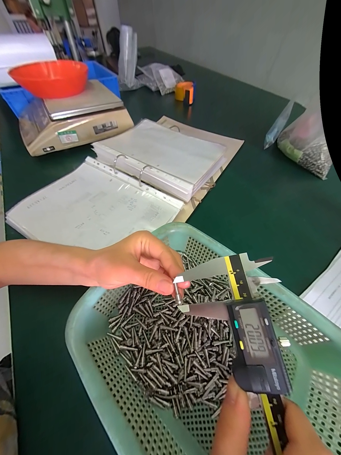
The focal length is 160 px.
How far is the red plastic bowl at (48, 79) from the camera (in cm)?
46.2
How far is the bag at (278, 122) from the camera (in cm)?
52.3
